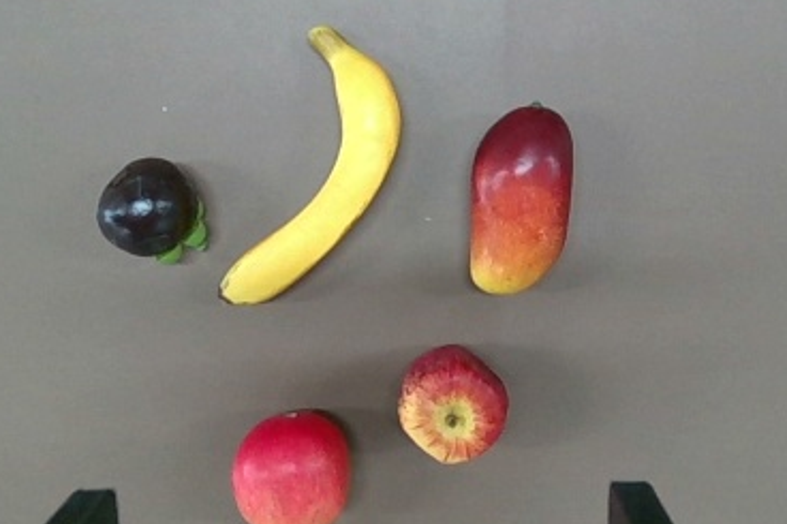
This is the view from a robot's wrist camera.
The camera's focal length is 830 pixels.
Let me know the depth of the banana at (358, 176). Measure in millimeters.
523
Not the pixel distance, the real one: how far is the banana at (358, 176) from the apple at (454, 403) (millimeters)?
153
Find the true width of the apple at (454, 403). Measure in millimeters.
72
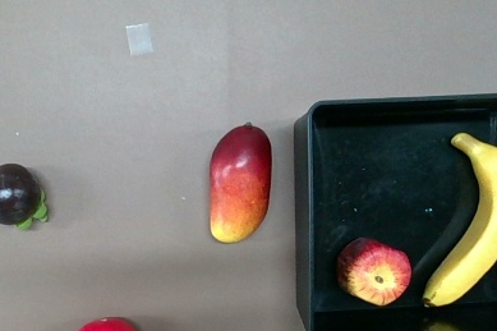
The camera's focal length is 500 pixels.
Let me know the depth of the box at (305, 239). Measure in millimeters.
476
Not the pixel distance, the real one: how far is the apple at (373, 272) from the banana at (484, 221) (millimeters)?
145
